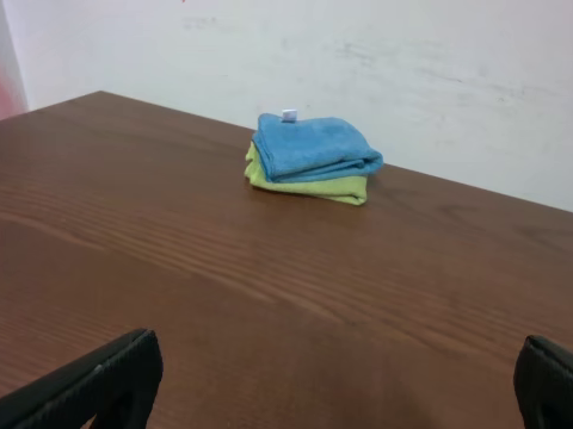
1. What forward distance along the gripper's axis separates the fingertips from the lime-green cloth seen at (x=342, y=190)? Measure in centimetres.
approximately 37 cm
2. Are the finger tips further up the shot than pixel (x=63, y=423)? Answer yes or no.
yes
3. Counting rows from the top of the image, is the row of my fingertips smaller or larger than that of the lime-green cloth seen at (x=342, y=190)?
larger
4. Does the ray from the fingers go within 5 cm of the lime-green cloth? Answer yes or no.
no
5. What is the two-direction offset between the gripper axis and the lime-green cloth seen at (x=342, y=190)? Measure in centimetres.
1 cm to the right, 11 cm down
